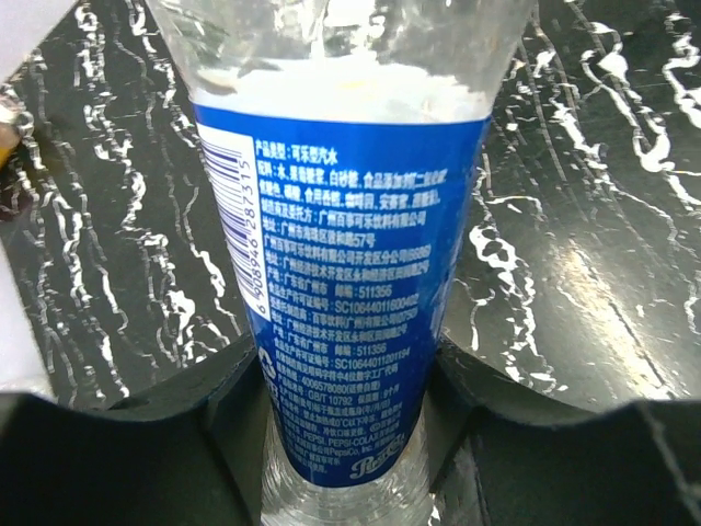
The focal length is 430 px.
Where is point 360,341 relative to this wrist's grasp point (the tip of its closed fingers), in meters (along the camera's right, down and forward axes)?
(0.003, -0.007, -0.076)

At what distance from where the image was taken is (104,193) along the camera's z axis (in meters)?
0.501

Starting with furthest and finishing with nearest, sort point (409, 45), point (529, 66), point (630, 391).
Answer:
point (529, 66), point (630, 391), point (409, 45)

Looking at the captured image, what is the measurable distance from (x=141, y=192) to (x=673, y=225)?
50.0cm

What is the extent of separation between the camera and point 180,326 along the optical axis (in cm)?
45.4

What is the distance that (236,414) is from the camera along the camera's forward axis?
3.26 inches

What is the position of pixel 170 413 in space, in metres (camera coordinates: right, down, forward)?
(-0.026, 0.021, 0.061)

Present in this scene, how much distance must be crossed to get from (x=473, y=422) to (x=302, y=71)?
5.9 centimetres

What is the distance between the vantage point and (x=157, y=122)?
0.473 m

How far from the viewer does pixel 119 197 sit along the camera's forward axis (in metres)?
0.492

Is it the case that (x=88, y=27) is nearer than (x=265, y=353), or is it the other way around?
(x=265, y=353)

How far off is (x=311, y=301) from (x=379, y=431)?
37mm

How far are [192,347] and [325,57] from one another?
0.442 meters

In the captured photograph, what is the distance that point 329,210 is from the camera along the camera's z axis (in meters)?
0.061

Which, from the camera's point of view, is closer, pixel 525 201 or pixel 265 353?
pixel 265 353

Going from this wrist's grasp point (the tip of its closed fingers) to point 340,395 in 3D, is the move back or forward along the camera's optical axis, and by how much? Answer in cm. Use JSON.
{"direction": "back", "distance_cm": 6.9}

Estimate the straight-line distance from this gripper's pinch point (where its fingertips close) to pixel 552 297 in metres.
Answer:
0.233

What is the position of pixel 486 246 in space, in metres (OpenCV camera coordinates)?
(0.108, -0.017, 0.341)

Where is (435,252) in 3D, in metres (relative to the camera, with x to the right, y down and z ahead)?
(0.014, -0.002, 0.070)

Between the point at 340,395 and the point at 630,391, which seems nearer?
the point at 340,395

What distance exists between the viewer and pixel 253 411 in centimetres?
9.7

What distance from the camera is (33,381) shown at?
1.719 ft

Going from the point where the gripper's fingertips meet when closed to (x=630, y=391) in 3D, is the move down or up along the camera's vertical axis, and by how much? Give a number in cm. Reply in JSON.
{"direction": "down", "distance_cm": 7.0}

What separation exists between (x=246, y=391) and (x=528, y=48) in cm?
35.1

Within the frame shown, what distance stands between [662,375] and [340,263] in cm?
32.8

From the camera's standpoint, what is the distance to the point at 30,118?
55.5cm

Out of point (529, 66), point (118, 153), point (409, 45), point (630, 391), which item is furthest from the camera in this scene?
point (118, 153)
